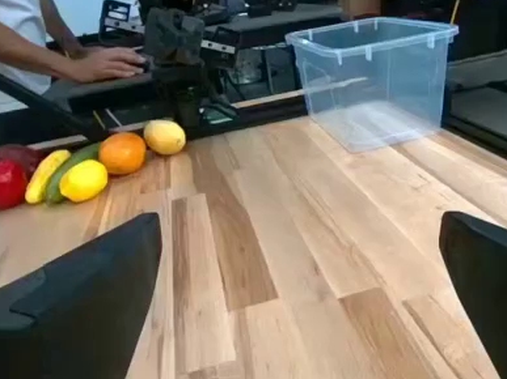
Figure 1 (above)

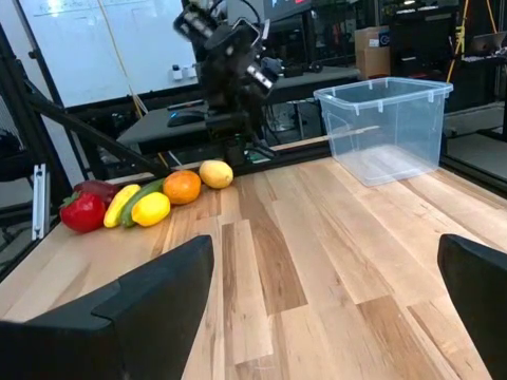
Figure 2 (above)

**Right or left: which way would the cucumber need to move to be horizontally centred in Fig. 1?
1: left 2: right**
2

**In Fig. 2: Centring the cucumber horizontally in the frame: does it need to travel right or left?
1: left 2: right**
2

